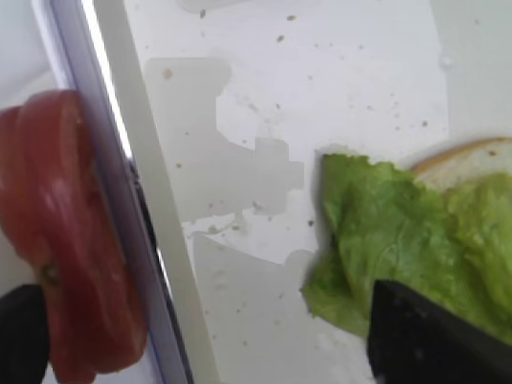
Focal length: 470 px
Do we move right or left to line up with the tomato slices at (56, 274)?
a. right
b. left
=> b
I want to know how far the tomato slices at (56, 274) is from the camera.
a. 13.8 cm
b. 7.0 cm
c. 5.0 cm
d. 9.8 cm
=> a
